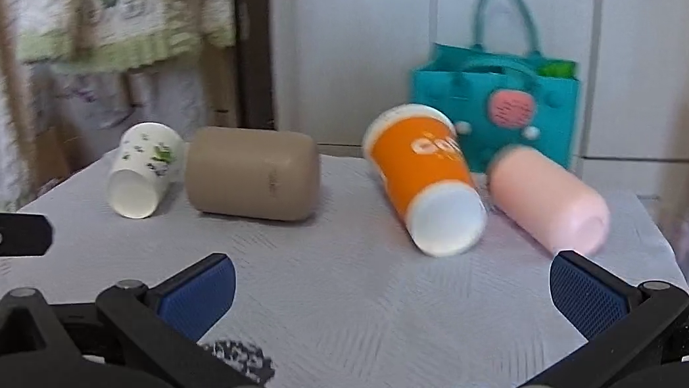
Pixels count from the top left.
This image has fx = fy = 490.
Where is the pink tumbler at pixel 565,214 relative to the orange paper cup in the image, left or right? Right
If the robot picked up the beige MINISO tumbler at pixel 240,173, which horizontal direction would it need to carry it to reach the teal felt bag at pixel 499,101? Right
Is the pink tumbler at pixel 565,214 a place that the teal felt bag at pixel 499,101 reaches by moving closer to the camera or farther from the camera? Closer
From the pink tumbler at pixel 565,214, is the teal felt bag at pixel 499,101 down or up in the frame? Up
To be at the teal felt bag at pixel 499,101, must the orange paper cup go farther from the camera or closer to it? Farther
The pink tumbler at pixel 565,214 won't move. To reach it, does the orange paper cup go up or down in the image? Down
